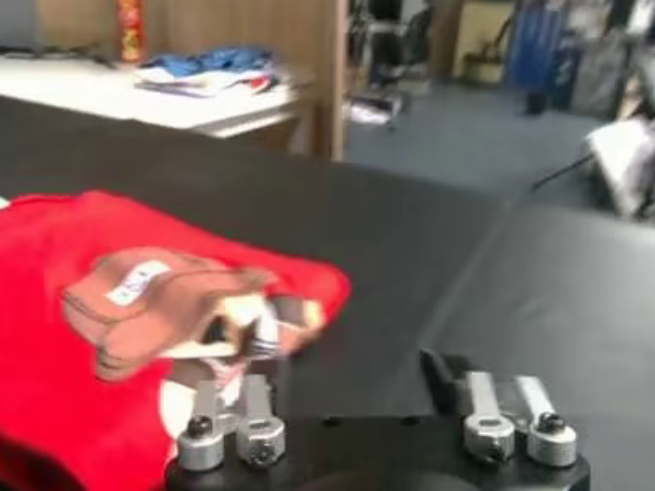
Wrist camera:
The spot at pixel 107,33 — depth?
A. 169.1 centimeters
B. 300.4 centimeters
A
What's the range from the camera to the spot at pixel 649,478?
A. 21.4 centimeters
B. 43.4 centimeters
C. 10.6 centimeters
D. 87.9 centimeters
A
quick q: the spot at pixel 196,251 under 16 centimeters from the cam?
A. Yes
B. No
B
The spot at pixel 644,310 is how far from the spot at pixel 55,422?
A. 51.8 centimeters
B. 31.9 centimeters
B
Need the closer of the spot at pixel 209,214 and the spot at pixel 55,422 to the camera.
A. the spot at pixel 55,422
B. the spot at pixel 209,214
A
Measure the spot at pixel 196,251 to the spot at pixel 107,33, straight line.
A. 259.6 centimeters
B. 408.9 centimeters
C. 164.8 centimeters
C
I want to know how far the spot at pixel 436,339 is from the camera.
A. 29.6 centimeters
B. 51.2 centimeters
A
